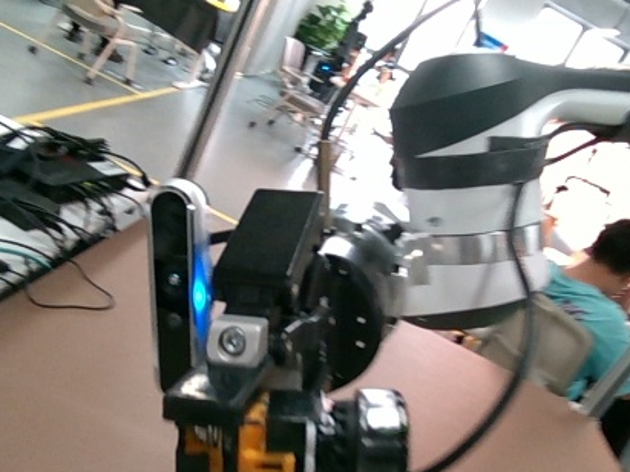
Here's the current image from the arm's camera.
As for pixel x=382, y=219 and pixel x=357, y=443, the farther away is pixel x=382, y=219.
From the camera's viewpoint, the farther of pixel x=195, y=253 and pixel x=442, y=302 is pixel x=442, y=302.
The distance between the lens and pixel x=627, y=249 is 196.0 cm.
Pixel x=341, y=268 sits 38.9 cm from the camera.
